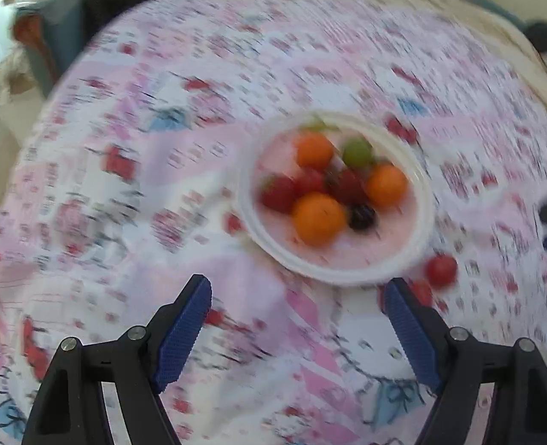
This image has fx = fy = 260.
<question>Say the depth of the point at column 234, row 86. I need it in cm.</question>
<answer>roughly 30.6 centimetres</answer>
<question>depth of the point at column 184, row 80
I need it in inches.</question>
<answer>roughly 12.1 inches</answer>
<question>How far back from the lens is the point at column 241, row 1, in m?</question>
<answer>roughly 0.541 metres</answer>
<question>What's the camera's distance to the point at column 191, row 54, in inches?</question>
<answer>roughly 13.3 inches</answer>
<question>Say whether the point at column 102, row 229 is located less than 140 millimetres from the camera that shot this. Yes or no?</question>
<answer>no</answer>
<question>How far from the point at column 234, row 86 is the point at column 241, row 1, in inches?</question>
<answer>roughly 19.8 inches</answer>
